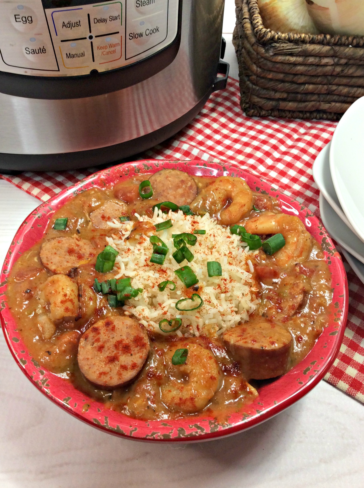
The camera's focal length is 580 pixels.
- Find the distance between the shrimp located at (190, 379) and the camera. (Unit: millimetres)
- It's about 296 mm away.
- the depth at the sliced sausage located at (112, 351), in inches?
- About 11.9 in.
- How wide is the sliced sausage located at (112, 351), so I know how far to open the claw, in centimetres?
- 3.4 cm wide.
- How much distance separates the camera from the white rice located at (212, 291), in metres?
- The depth is 0.327 m.
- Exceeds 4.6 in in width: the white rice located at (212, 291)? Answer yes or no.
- no
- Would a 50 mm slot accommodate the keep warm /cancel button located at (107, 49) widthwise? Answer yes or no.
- yes
